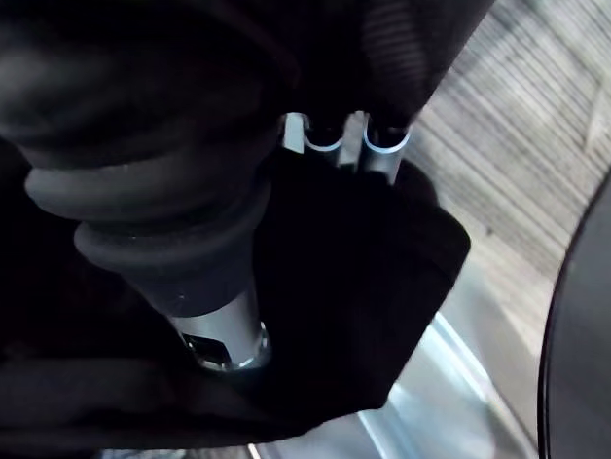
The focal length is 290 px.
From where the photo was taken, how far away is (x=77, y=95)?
0.113ft

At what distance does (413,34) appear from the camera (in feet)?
0.169

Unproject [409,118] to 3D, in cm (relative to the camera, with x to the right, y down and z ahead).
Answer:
(2.7, -2.9, 7.9)

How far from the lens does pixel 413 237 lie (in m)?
0.121

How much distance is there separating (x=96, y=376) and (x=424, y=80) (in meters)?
0.120

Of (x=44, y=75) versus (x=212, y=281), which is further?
(x=212, y=281)

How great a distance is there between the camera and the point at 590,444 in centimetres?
12.2

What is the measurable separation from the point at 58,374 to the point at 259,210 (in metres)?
0.087

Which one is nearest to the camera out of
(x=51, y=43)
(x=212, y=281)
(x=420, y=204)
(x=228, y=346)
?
(x=51, y=43)

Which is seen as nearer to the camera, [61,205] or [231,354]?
[61,205]

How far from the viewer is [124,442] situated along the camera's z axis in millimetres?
86

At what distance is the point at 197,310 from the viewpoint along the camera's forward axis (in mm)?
64

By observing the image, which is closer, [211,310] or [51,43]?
[51,43]

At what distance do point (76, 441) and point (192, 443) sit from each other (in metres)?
0.034

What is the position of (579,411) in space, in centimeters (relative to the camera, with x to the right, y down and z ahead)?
(12.7, 8.5, 13.3)

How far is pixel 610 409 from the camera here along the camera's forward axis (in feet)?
0.415

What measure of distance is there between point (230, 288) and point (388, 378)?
0.237 feet

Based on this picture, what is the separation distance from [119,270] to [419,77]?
0.226 ft

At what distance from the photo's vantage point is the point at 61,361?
8.7cm

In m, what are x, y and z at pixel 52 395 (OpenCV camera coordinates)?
(-0.076, 0.050, 0.084)

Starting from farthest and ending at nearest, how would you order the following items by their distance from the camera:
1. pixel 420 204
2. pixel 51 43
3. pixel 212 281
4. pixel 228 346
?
pixel 420 204, pixel 228 346, pixel 212 281, pixel 51 43

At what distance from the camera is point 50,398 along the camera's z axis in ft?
0.273

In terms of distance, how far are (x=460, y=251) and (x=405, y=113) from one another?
0.239 ft
